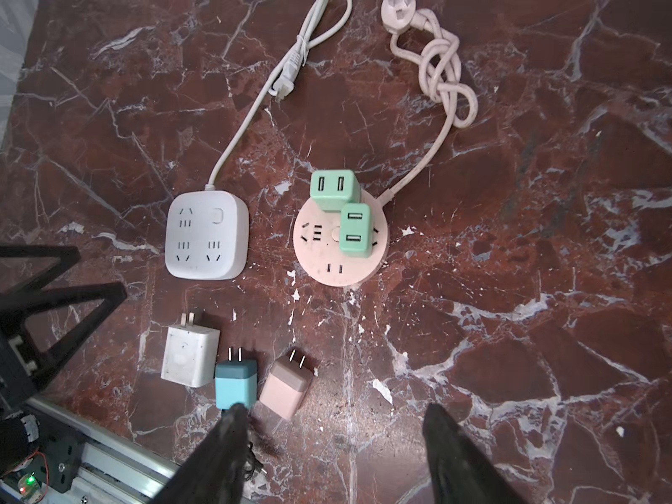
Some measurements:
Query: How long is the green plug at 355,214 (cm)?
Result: 4.4 cm
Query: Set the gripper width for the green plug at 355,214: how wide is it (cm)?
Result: 2.8 cm
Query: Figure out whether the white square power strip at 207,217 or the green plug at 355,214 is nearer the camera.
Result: the green plug
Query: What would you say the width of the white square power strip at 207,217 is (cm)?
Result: 10.3 cm
